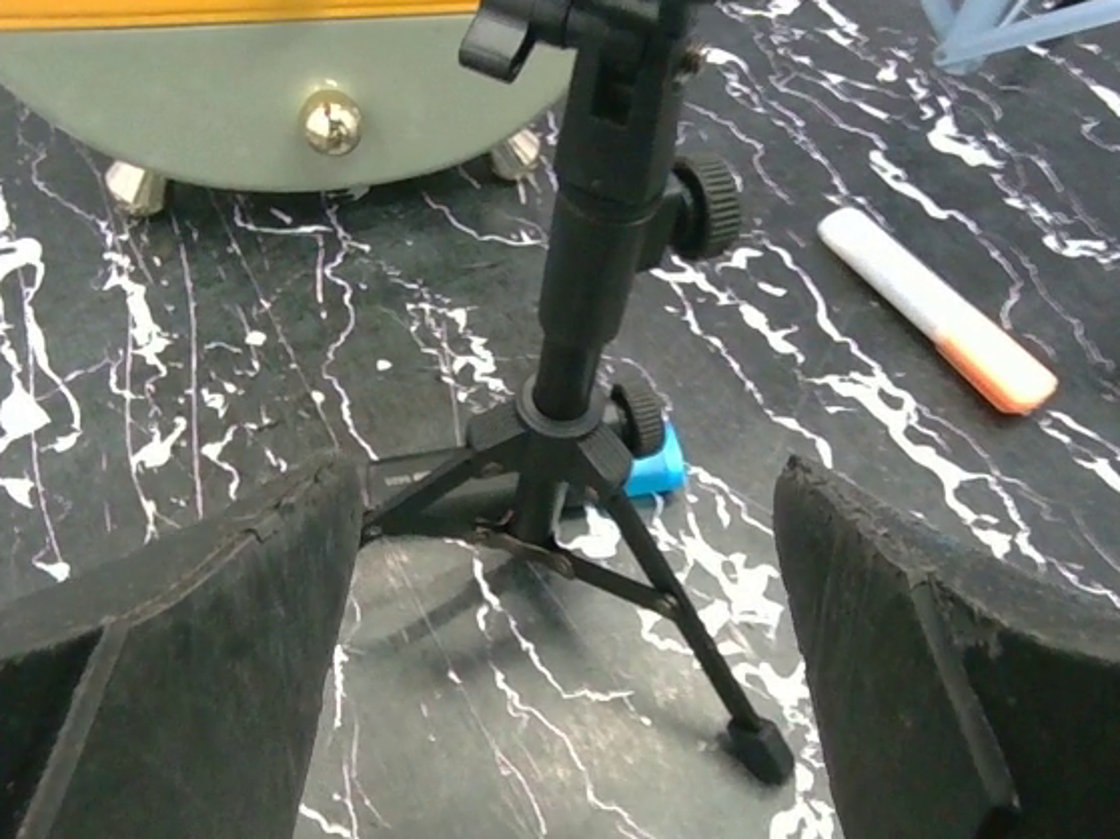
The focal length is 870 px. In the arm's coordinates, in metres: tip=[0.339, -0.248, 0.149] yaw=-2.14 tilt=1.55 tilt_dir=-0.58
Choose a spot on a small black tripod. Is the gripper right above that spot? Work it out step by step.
Small black tripod: at (646, 203)
Spot straight below the gripper: (508, 711)
Error right in the picture ≈ 0.011 m
Error up in the picture ≈ 0.043 m
Picture right, in the arm's axes = (cos(yaw), sin(yaw)) = (cos(-2.14), sin(-2.14)) = (-0.539, -0.842)
Picture up, in the arm's axes = (-sin(yaw), cos(yaw)) = (0.842, -0.539)
Move = error right * picture right + error up * picture up = 0.011 * (-0.539, -0.842) + 0.043 * (0.842, -0.539) = (0.030, -0.032) m
Goal = tip + move = (0.339, -0.248) + (0.030, -0.032) = (0.369, -0.280) m
Length of the move = sqrt(0.030^2 + (-0.032)^2) = 0.044 m
Lined up (within 0.02 m)? 0.044 >= 0.02, so no
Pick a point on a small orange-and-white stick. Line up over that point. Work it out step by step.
Small orange-and-white stick: at (980, 349)
Spot straight below the gripper: (508, 711)
Error right in the picture ≈ 0.181 m
Error up in the picture ≈ 0.141 m
Picture right, in the arm's axes = (cos(yaw), sin(yaw)) = (cos(-2.14), sin(-2.14)) = (-0.539, -0.842)
Picture up, in the arm's axes = (-sin(yaw), cos(yaw)) = (0.842, -0.539)
Move = error right * picture right + error up * picture up = 0.181 * (-0.539, -0.842) + 0.141 * (0.842, -0.539) = (0.021, -0.228) m
Goal = tip + move = (0.339, -0.248) + (0.021, -0.228) = (0.360, -0.476) m
Length of the move = sqrt(0.021^2 + (-0.228)^2) = 0.229 m
Lined up already (within 0.02 m)? 0.229 >= 0.02, so no
